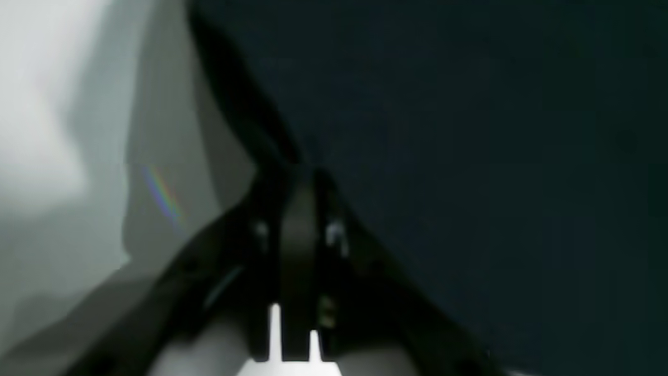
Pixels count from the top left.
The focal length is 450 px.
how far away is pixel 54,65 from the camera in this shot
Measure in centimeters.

12.4

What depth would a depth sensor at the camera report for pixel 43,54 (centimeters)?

12.3

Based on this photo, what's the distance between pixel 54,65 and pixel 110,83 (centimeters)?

1.6

